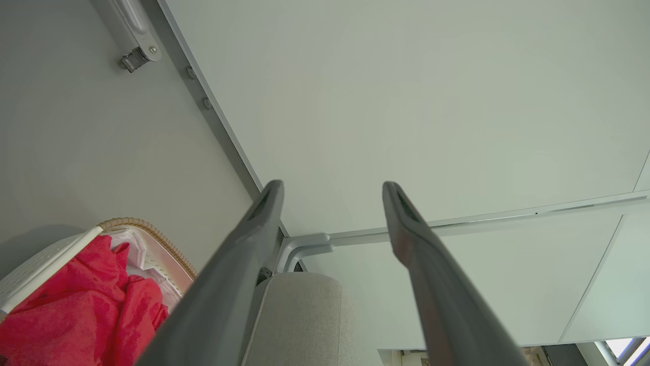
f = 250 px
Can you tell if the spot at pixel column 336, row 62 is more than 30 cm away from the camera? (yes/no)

Yes.

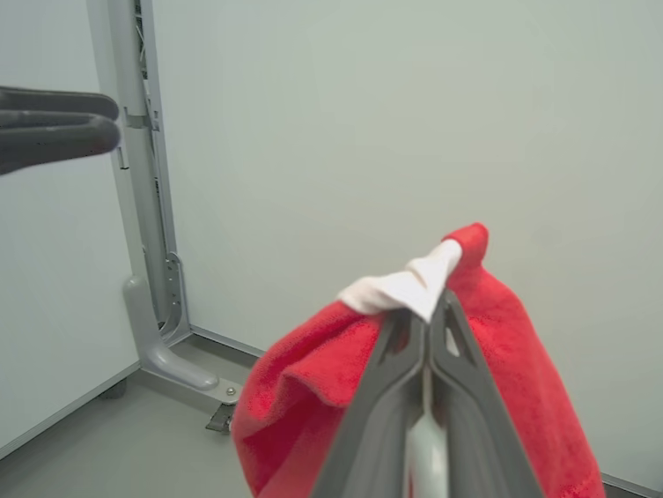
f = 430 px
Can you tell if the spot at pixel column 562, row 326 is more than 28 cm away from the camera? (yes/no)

Yes.

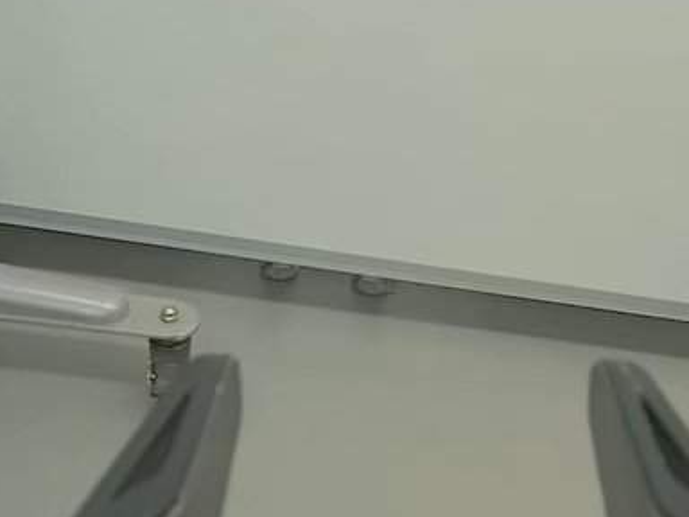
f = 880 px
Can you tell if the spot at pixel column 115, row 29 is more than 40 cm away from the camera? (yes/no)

Yes.

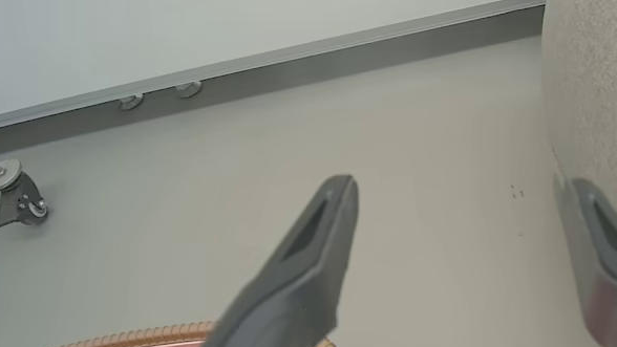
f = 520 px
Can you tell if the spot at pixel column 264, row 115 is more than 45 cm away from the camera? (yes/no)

Yes.

